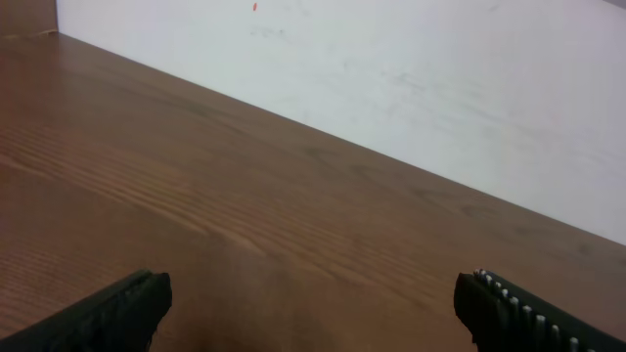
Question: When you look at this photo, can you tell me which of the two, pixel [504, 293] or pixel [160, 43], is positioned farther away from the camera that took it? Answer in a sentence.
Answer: Measured from the camera, the farther of pixel [504, 293] and pixel [160, 43] is pixel [160, 43].

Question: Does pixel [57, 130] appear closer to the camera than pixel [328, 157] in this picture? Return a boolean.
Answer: True

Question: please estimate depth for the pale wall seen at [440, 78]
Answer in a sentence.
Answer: The pale wall seen at [440, 78] lies at roughly 54.3 centimetres from the camera.

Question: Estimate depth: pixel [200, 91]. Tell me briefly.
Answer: Measured from the camera, pixel [200, 91] is 58.1 centimetres away.

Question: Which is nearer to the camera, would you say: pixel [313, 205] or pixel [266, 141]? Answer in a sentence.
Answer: Pixel [313, 205] and pixel [266, 141] differ in depth, and the closer of them is pixel [313, 205].

